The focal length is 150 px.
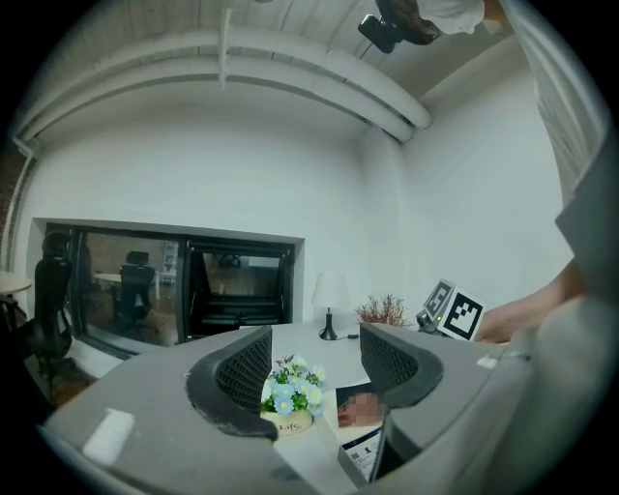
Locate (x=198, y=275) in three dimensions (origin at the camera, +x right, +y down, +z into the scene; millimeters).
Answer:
(-981, 242, 1080)

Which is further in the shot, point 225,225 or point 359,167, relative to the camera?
point 359,167

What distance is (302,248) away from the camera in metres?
1.084

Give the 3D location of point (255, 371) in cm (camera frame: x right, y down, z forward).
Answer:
(-3.8, 8.5, 7.8)

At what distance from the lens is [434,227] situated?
2.845ft

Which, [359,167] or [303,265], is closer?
[303,265]

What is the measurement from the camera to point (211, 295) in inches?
45.31

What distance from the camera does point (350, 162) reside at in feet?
4.336

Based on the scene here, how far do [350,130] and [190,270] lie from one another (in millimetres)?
2001

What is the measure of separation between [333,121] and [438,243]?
144.7 cm

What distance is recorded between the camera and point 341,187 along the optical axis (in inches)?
48.54

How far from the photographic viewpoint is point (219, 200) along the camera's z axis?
863 mm

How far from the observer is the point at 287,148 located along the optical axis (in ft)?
3.602

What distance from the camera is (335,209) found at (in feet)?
3.845

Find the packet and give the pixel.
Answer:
(360, 411)

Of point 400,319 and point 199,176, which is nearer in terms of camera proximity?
point 400,319

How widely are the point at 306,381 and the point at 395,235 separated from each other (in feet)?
3.437

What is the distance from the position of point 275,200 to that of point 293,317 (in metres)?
0.928
